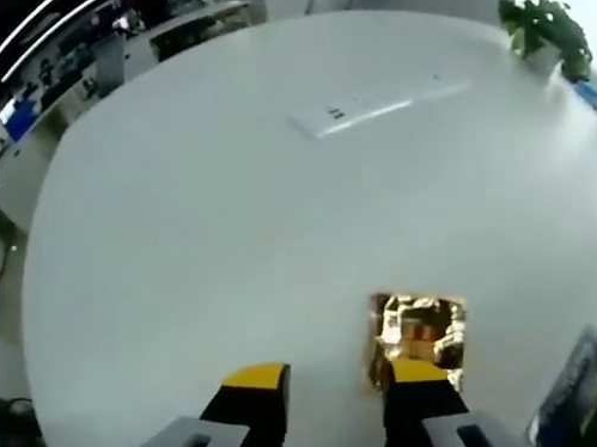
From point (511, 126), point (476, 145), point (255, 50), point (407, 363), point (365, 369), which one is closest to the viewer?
point (407, 363)

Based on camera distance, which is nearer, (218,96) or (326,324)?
(326,324)

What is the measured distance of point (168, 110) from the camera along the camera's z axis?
321 mm

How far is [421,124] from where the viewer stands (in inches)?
9.17

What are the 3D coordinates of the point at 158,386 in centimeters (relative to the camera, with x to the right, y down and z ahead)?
(-9.9, 10.7, 12.7)

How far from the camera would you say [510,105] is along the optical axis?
0.264 metres

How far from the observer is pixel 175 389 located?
0.414 ft

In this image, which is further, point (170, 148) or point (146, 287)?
point (170, 148)

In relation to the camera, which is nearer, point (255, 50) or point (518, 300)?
point (518, 300)

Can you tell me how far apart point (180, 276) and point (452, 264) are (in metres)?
0.194

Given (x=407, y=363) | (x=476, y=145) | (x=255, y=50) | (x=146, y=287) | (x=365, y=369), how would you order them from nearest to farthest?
(x=407, y=363) < (x=365, y=369) < (x=146, y=287) < (x=476, y=145) < (x=255, y=50)

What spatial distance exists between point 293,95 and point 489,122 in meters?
0.250

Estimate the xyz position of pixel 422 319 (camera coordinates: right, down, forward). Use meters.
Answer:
(0.075, 0.057, 0.132)

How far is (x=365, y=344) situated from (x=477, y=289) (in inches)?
3.43

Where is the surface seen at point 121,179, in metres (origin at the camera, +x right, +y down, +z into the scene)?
(-0.212, -0.056, 0.248)

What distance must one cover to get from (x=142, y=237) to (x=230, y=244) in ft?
0.297

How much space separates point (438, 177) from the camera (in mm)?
192

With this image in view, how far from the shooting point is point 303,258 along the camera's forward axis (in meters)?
0.167

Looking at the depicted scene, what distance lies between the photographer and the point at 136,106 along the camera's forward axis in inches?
14.39

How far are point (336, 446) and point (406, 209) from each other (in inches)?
6.56

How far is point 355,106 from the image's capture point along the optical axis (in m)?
0.258

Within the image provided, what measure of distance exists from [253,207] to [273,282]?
0.210 ft

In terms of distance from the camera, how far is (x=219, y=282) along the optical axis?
164 mm
